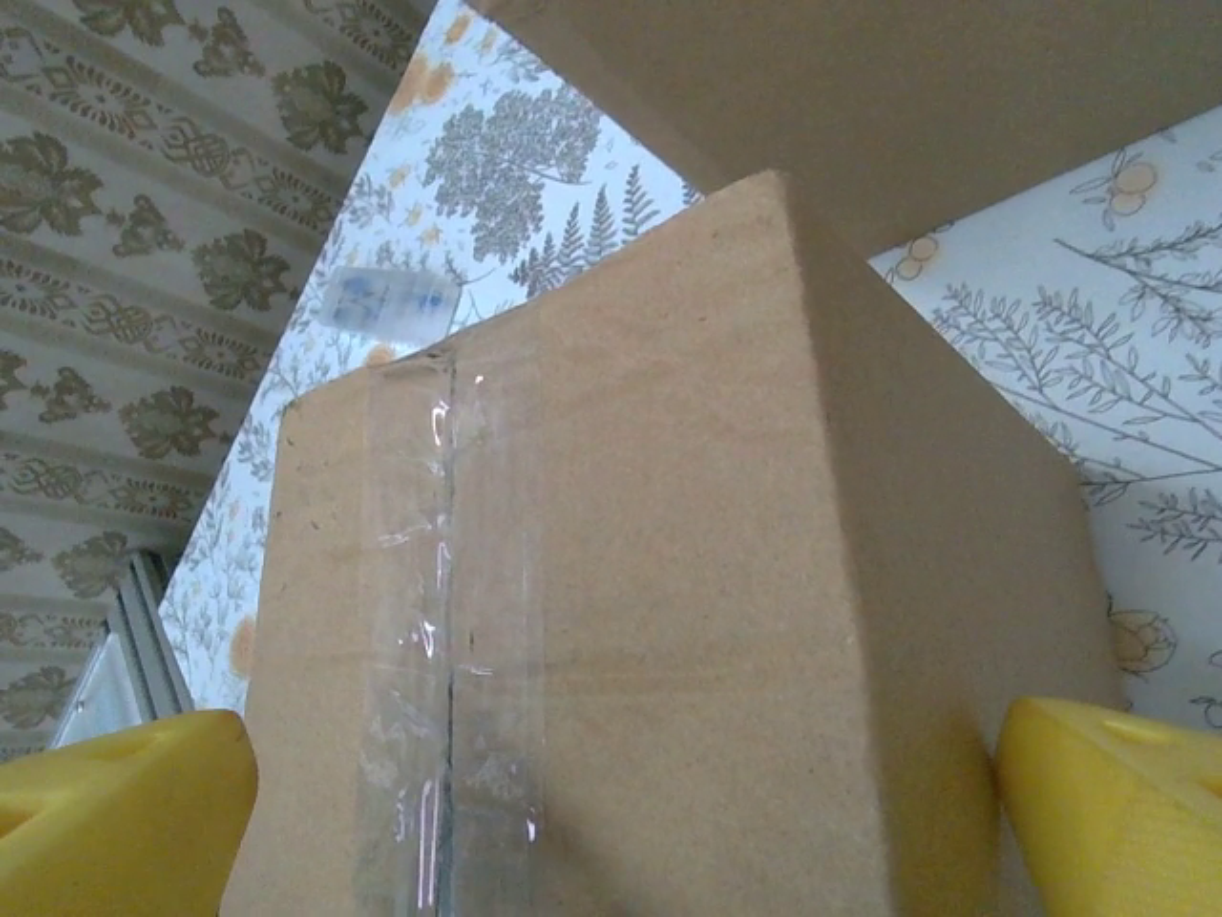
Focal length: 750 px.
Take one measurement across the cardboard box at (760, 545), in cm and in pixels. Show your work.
Physical size ~ 19.6 cm
Edge pixels: (268, 545), (1089, 545)
Size in the image = 1089 - 268 = 821 px
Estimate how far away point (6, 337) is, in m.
0.517
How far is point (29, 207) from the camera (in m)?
0.492
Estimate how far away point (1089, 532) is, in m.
0.206
